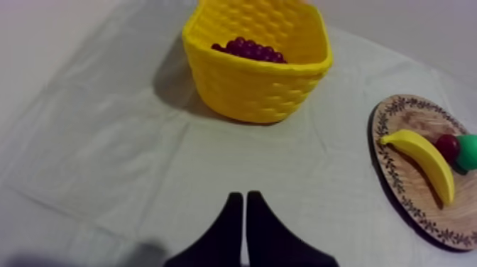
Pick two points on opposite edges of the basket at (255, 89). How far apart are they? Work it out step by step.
Actual size ≈ 17.4 cm
Edge pixels: (188, 62), (332, 62)
Size in pixels = 332 - 188 = 144 px
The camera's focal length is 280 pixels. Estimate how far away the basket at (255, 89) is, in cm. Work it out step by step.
Distance from the camera = focal length × actual size / size in pixels = 280 × 17.4 / 144 = 33.8 cm
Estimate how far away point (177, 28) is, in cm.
51.3
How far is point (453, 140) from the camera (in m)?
0.355
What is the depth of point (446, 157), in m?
0.359
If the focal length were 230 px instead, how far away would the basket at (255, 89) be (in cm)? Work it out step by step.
Distance from the camera = focal length × actual size / size in pixels = 230 × 17.4 / 144 = 27.8 cm
